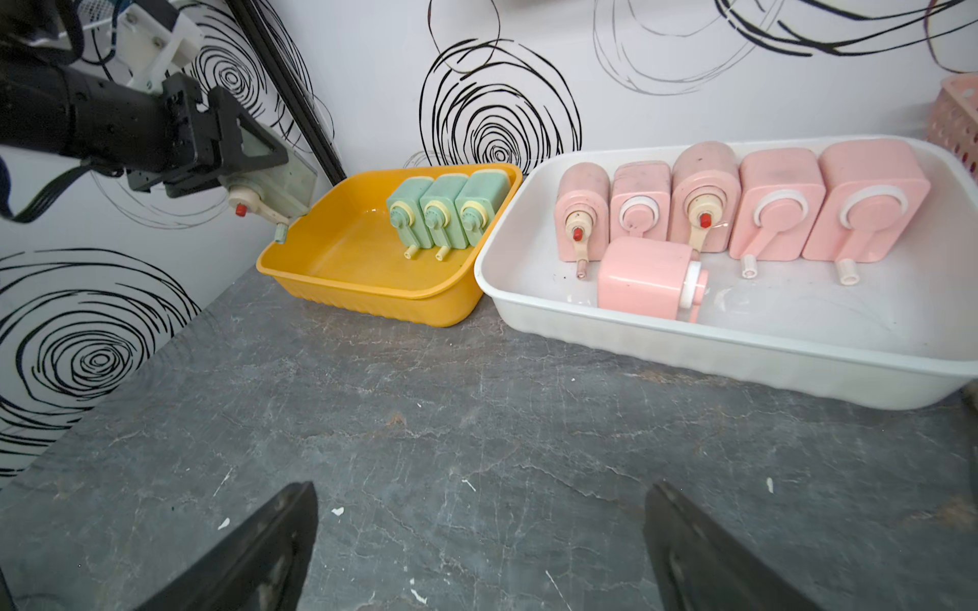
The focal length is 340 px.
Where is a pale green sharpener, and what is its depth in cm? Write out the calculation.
Location: (405, 213)
Endpoints: (409, 258), (410, 178)
Span in the image = √((410 − 409)² + (258 − 178)²) = 80 px
Physical span ≈ 10.7 cm
Distance from the camera = focal length × physical span / span in the image = 340 × 10.7 / 80 = 45.5 cm
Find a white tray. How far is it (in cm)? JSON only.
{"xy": [762, 319], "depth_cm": 29.4}
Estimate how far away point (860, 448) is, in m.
0.222
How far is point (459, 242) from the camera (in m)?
0.475
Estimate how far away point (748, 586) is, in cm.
6.0
